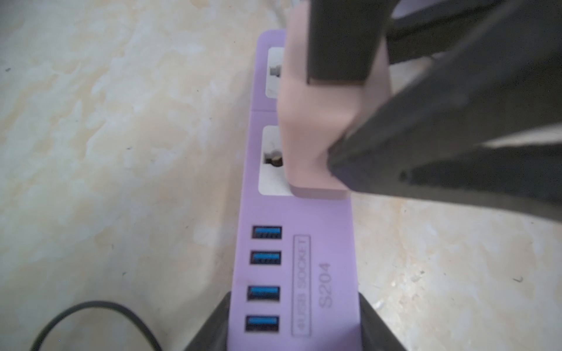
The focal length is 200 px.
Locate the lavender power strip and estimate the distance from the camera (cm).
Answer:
(304, 219), 7.8 cm

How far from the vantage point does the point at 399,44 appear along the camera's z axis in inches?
2.53

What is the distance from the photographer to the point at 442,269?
0.103 m

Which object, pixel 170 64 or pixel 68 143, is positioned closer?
pixel 68 143

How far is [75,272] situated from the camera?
0.315ft

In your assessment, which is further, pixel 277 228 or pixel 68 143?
pixel 68 143

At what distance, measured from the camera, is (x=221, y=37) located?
0.149m

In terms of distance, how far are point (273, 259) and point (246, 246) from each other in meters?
0.011

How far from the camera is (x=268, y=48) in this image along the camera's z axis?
0.106m

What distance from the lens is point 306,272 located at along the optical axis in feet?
0.235

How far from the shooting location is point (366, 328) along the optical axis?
0.215 feet

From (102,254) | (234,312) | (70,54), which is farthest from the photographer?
(70,54)

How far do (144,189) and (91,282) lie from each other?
0.153ft

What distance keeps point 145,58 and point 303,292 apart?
0.174m

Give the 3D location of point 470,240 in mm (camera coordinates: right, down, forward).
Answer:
(103, 31, 108)

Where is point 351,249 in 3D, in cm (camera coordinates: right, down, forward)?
(2.6, 2.5, 7.4)

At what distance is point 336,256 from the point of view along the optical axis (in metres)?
0.074
